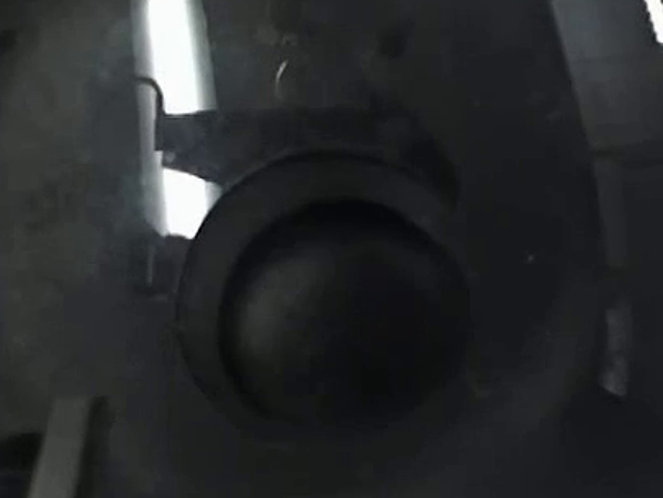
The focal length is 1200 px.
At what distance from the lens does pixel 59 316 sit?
1.116 feet

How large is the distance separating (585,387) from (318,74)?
11.7cm

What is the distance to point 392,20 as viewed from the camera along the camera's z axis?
1.126 feet

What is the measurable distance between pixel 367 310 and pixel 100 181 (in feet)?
0.50

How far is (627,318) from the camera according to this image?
34.6 centimetres

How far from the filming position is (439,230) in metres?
0.22

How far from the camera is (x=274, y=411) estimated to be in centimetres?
20.8

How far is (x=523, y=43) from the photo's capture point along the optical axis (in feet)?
1.12

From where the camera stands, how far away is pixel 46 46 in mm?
331

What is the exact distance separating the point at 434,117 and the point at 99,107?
0.10 metres

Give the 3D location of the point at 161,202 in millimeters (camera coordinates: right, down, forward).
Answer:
(-49, -13, 345)

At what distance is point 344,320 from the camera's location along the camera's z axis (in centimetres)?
20.7

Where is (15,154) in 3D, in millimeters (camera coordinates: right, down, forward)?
(-89, -27, 334)

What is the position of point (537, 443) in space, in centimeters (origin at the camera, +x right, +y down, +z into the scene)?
(5.8, 5.5, 34.7)

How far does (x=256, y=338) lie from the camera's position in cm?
20.4

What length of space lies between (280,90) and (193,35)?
0.096 ft

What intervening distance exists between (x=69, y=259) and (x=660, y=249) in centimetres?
16.4

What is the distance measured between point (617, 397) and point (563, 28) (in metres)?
0.10
